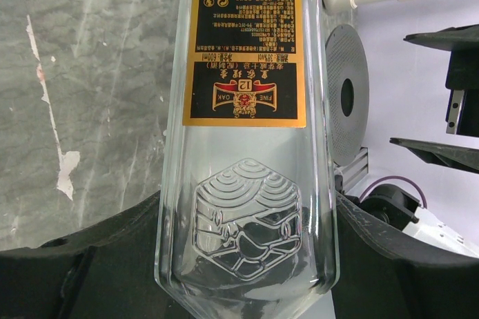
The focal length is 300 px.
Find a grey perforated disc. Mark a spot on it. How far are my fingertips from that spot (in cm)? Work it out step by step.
Where the fingertips would meet: pixel (254, 190), depth ≈ 14.9 cm
Grey perforated disc: pixel (345, 51), depth ≈ 40.6 cm
Forward = object depth - fingertip depth = 40.6 - 14.9 = 25.7 cm
Right of the fingertips ≈ 11.4 cm
Down from the fingertips ≈ -15.9 cm
Total distance = sqrt(forward^2 + right^2 + down^2) = sqrt(25.7^2 + 11.4^2 + (-15.9)^2) = 32.3 cm
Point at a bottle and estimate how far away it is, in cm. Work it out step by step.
Location: (248, 253)
Edges: (165, 153), (329, 153)
Size in the image = 329 - 165 = 164 px
Actual size ≈ 6.1 cm
Distance = focal length * actual size / size in the image = 300 * 6.1 / 164 = 11.2 cm
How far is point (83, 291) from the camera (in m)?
0.060
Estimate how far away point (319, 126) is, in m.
0.113
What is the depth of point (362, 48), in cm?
45.5
